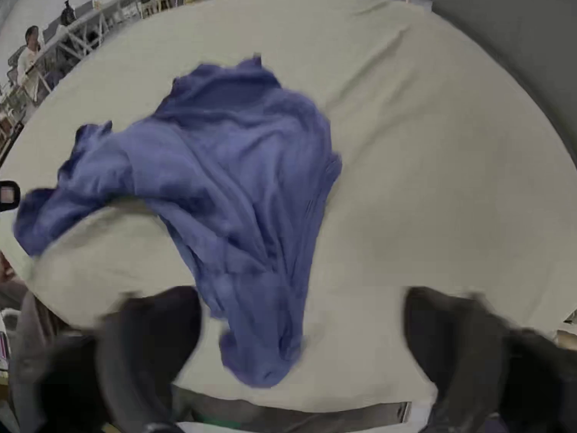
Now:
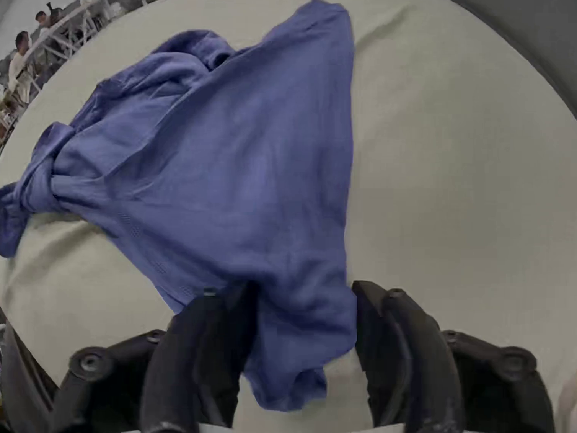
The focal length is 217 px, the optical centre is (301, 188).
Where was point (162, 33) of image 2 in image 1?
[194, 46]
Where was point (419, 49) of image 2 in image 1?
[408, 74]
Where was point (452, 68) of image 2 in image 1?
[433, 88]
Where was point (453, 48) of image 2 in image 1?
[436, 70]
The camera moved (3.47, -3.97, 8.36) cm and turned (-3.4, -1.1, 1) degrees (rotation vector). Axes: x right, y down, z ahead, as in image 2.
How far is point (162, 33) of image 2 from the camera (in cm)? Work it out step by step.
Match in image 1: (194, 46)
Lens distortion: too large to triangulate
Depth ≈ 33.1 cm
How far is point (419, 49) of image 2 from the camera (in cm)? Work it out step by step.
Match in image 1: (408, 74)
Lens distortion: too large to triangulate
Depth ≈ 23.9 cm
